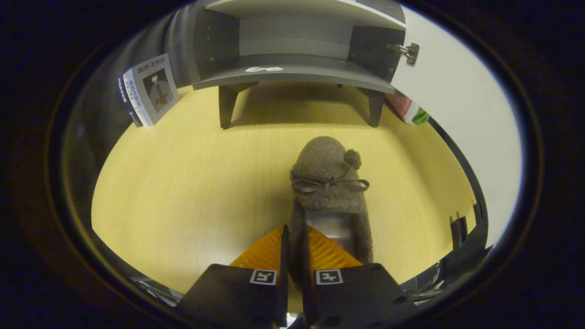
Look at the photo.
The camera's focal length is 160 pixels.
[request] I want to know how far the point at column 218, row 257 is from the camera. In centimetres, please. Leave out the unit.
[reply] 15.6
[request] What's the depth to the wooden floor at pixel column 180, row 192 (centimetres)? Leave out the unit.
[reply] 20.5
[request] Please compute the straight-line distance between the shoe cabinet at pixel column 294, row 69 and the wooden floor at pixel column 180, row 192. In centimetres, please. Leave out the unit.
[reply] 29.5
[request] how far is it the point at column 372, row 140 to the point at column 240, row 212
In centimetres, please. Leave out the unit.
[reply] 29.0
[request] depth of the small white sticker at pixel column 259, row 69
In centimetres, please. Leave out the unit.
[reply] 20.8
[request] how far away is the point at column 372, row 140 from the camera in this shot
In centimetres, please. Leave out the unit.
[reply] 29.5
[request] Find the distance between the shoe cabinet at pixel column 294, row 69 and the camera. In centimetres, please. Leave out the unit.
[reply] 20.9
